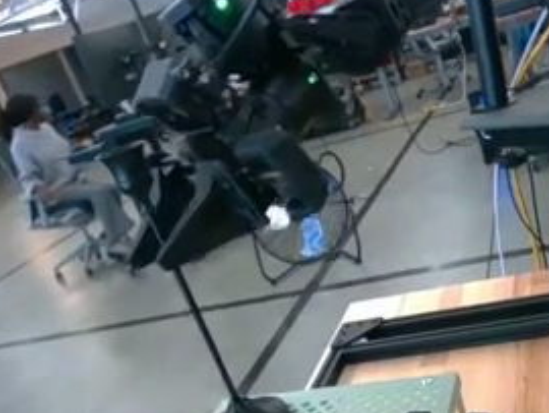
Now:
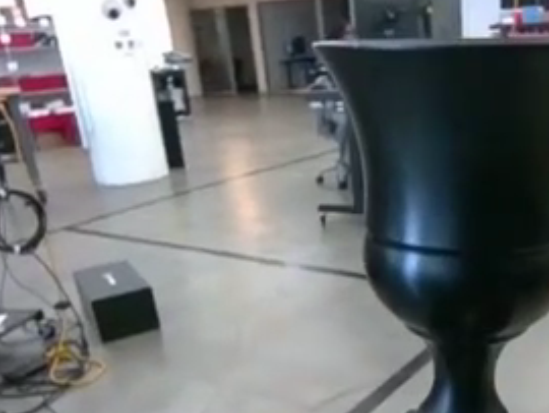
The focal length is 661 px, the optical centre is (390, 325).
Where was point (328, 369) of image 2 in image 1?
[173, 410]
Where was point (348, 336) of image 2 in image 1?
[185, 373]
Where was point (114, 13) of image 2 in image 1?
out of view
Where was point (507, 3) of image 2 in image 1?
hidden
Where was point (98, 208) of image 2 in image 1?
out of view
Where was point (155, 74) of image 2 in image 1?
out of view
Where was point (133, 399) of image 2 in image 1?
out of view
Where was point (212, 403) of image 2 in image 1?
out of view
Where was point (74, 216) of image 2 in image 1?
out of view
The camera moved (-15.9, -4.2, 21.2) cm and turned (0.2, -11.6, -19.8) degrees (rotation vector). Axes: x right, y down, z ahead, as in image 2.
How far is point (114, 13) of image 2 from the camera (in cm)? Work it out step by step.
Match in image 1: out of view, so can't triangulate
Depth ~ 519.7 cm
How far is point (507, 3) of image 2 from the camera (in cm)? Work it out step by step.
Match in image 1: hidden, so can't triangulate
Depth ~ 553.3 cm
